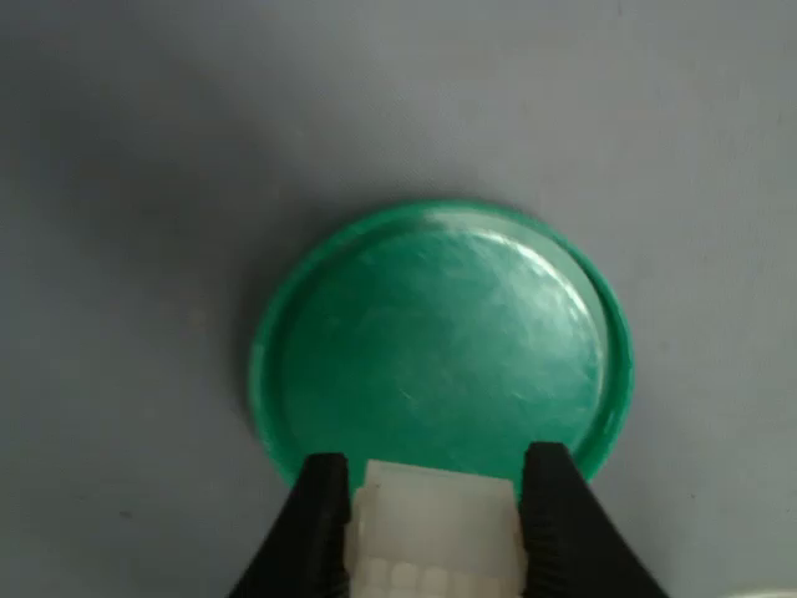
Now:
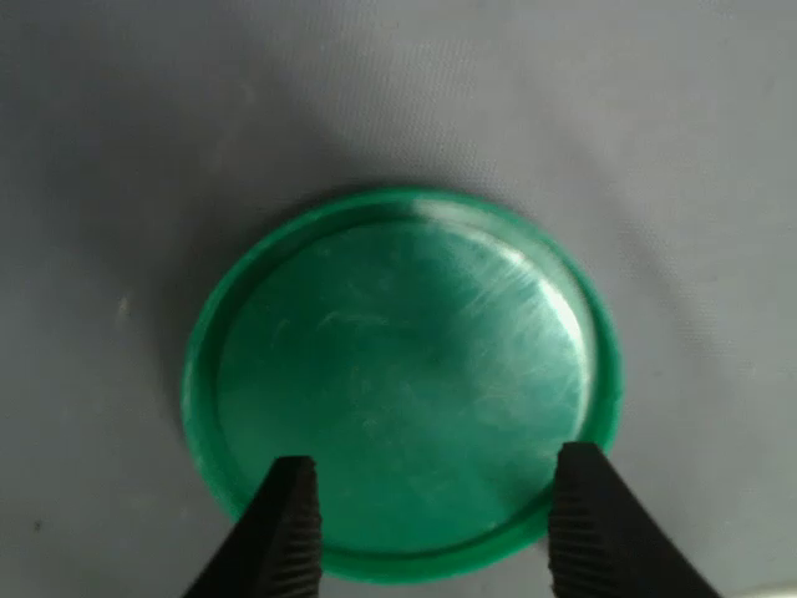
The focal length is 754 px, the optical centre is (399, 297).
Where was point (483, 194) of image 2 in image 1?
[498, 200]
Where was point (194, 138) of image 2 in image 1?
[252, 171]
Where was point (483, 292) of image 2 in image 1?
[505, 284]
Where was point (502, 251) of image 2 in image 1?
[517, 247]
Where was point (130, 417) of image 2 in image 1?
[207, 413]
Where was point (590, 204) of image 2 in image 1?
[592, 202]
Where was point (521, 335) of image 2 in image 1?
[540, 320]
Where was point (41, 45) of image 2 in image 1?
[122, 102]
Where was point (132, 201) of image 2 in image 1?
[202, 227]
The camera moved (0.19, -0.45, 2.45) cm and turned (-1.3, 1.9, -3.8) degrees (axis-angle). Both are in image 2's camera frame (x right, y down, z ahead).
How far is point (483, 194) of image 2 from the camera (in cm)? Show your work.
Match in image 1: (498, 200)
Lens distortion: small
Without the rotation = (498, 200) rotated by (1.3, -1.9, 3.8) degrees = (480, 189)
Shift in y = 189 - 194 = -5 px, too small to triangulate
Depth by eye: about 14.7 cm
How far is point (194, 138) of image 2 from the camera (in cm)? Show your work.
Match in image 1: (252, 171)
Lens distortion: small
Without the rotation = (252, 171) rotated by (1.3, -1.9, 3.8) degrees = (235, 142)
Shift in x = 235 - 194 = 41 px
Pixels from centre = 235 - 399 = -164 px
Depth = (focal length * move right - pixels from centre * move ahead) / shift = (754 * 0.19 - (-164) * 2.45) / 41 = (143.26 - (-401.8)) / 41 = 545.06 / 41 = 13.3 cm
